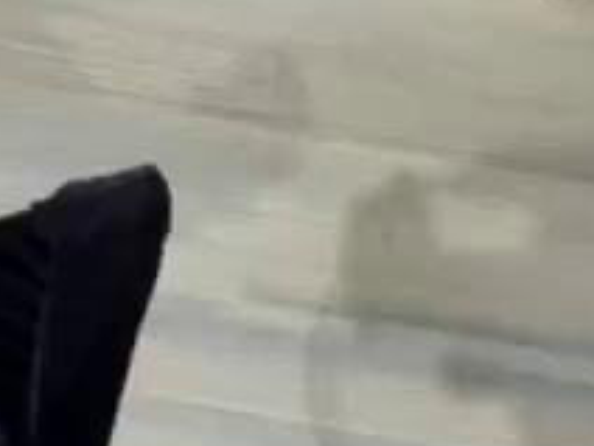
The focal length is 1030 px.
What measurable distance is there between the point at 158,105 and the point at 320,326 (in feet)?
0.464

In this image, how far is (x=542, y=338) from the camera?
52.4cm

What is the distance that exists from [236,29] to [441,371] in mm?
205

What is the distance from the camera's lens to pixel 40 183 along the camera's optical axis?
1.781ft

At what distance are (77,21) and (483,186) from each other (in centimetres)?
22.8

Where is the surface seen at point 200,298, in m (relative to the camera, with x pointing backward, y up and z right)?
(-0.538, -0.038, -0.048)

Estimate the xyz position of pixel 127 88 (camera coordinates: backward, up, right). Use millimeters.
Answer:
(-538, 70, -87)

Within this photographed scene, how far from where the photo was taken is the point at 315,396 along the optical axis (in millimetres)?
534

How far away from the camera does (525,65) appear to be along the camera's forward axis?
1.705 feet

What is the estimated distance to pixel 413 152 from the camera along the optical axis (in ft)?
1.726

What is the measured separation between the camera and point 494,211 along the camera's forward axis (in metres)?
0.524

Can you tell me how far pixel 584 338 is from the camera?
0.522 meters

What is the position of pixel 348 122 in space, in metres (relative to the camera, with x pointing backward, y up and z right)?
(-0.528, 0.052, 0.027)

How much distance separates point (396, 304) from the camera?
1.737 ft

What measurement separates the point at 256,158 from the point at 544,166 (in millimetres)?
149

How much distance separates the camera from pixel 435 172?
0.526 metres

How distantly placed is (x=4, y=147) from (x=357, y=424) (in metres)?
0.230

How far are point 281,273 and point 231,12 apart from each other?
0.452ft
